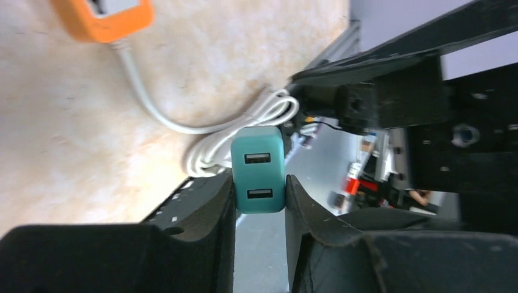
### What's the span of the teal plug along its longest direction (cm)? A rough figure will do. Number only.
4

### Tell me if the teal plug would slide into a 5 cm opening without touching the sides. (yes/no)
Yes

